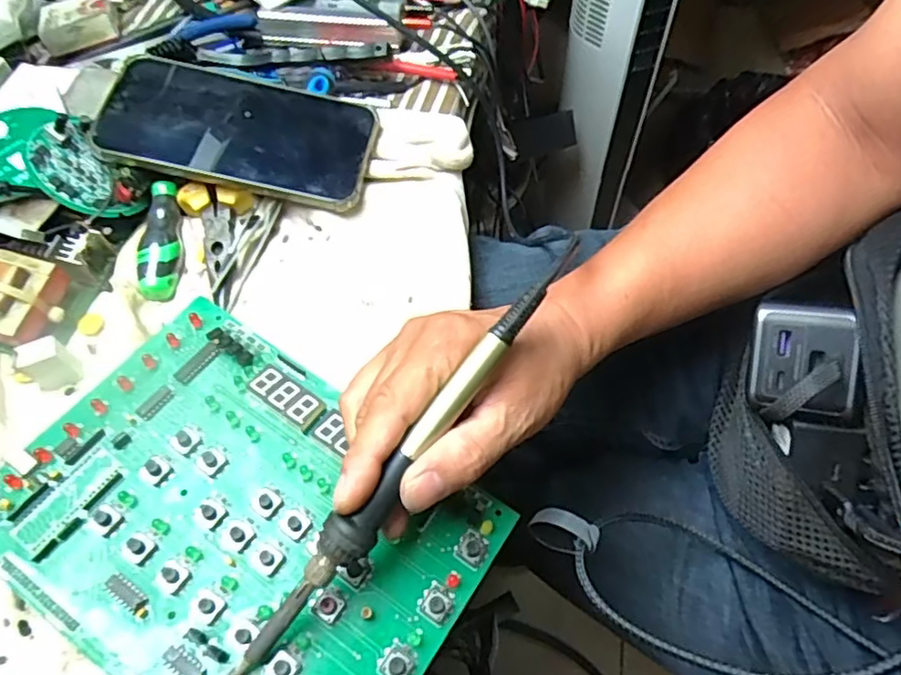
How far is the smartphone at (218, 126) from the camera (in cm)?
38.8
